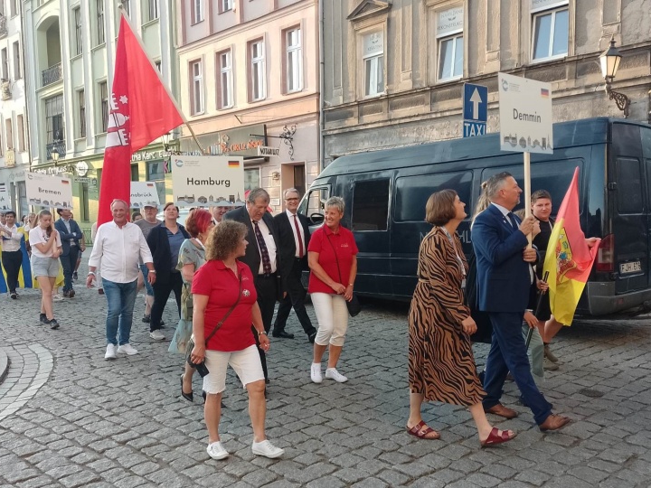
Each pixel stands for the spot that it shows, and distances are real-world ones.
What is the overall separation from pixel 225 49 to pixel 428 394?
20455 mm

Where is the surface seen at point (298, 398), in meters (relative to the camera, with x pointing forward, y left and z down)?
(5.09, 0.22, 1.26)

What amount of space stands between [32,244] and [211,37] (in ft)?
50.8

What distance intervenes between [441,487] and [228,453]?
1383 millimetres

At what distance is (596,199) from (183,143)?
20.2 meters

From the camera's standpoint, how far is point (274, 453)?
384cm

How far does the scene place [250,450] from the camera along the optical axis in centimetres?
403

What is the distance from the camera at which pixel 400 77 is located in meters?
16.6

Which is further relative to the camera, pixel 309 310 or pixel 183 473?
pixel 309 310

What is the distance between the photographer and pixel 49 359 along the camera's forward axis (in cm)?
682

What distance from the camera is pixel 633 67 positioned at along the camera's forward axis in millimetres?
11983

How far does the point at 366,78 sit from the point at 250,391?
49.6 ft

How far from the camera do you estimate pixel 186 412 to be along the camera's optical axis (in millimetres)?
4847

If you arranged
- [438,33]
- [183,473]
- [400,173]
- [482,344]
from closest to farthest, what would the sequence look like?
[183,473], [482,344], [400,173], [438,33]

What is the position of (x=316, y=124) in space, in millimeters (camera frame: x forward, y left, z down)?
(19070, 284, -3663)

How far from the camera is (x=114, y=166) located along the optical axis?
8.12 meters

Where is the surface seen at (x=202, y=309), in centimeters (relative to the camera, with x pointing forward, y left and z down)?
(376, 74, 39)

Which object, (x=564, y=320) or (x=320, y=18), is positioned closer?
(x=564, y=320)

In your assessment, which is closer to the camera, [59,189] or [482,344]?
[482,344]

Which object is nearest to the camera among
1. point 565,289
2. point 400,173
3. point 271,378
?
point 565,289

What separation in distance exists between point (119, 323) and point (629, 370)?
5.52m

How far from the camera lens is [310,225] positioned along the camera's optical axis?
9921mm

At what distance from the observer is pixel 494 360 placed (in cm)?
438
